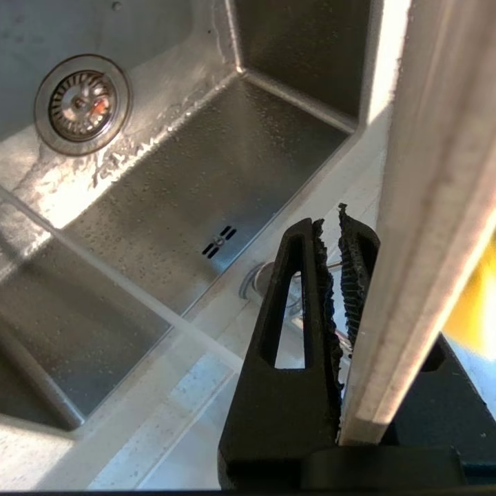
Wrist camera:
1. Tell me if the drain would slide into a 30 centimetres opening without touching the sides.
Yes
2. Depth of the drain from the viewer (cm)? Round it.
Approx. 49 centimetres
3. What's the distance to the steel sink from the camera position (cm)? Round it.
Approx. 60 centimetres
